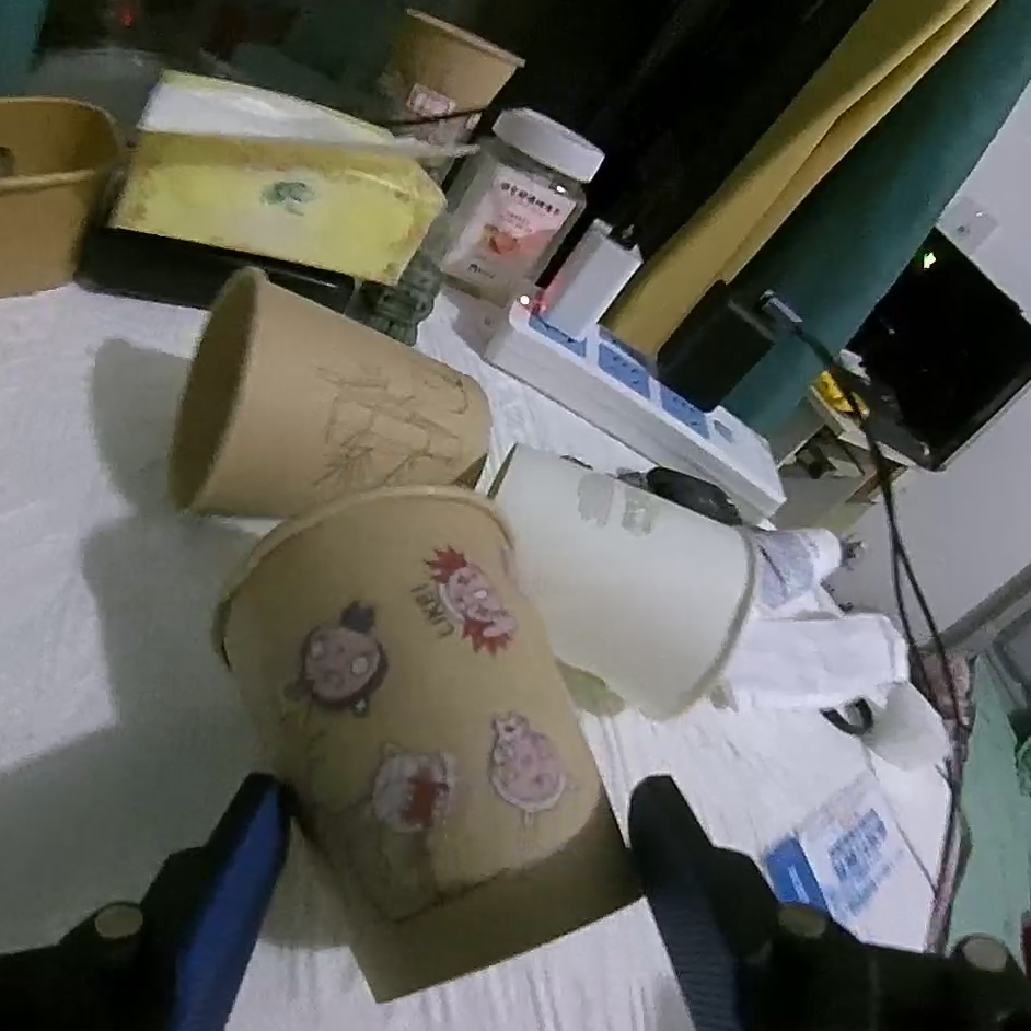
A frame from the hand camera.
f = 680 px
To fit around the cartoon-printed brown cup at (386, 653), the fingers should spread 52 millimeters.
Seen from the camera, the cartoon-printed brown cup at (386, 653) lies at a depth of 111 millimeters.
